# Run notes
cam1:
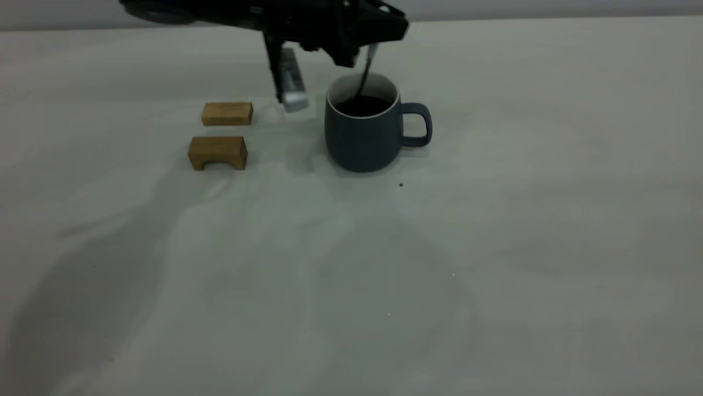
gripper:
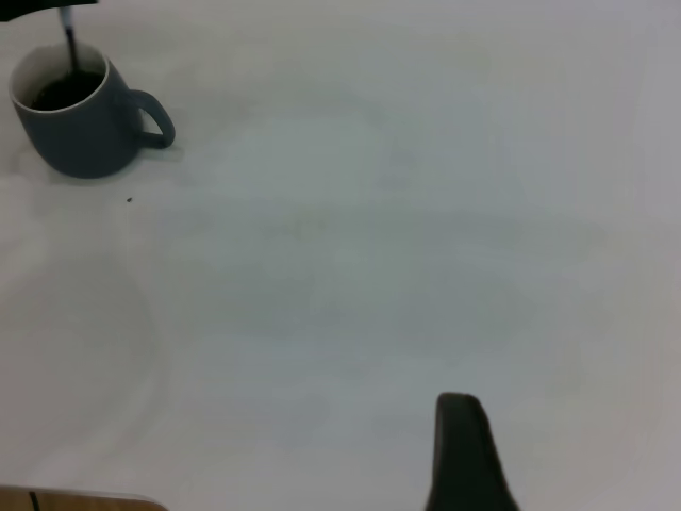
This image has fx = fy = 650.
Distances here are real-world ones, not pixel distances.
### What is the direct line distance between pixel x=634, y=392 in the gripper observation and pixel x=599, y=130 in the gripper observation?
Approximately 253 millimeters.

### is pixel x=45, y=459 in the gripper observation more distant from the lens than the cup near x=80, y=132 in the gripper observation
Nope.

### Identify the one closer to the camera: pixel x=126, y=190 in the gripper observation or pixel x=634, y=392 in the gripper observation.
Pixel x=634, y=392 in the gripper observation.

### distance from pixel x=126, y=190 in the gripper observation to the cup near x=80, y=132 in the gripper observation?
Approximately 62 millimeters.

